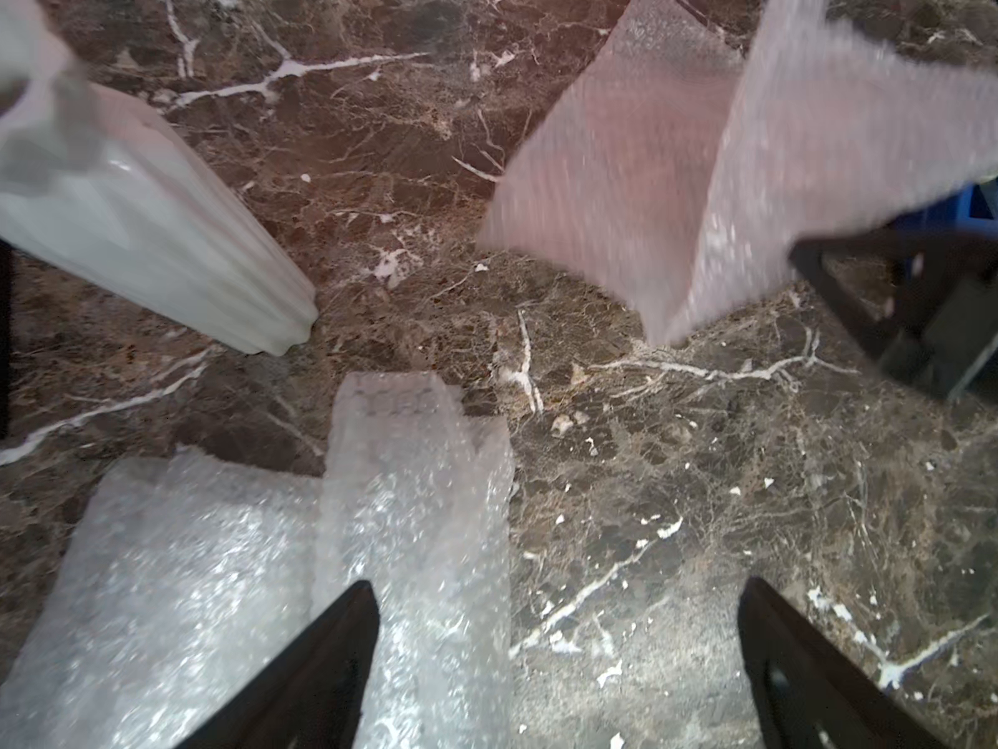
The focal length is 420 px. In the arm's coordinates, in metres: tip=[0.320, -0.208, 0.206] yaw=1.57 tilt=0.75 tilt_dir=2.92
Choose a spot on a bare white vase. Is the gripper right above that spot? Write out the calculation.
Bare white vase: at (143, 220)
Spot straight below the gripper: (504, 529)
Offset right in the image ≈ -0.133 m
Offset up in the image ≈ 0.106 m
Image right, in the arm's axes = (cos(yaw), sin(yaw)) = (cos(1.57), sin(1.57)) = (0.001, 1.000)
Image up, in the arm's axes = (-sin(yaw), cos(yaw)) = (-1.000, 0.001)
Move = offset right × image right + offset up × image up = -0.133 × (0.001, 1.000) + 0.106 × (-1.000, 0.001) = (-0.106, -0.133) m
New position = tip + move = (0.320, -0.208) + (-0.106, -0.133) = (0.214, -0.341) m
Distance to move = √((-0.106)² + (-0.133)²) = 0.170 m
Lined up (within 0.02 m)? 0.170 ≥ 0.02, so no
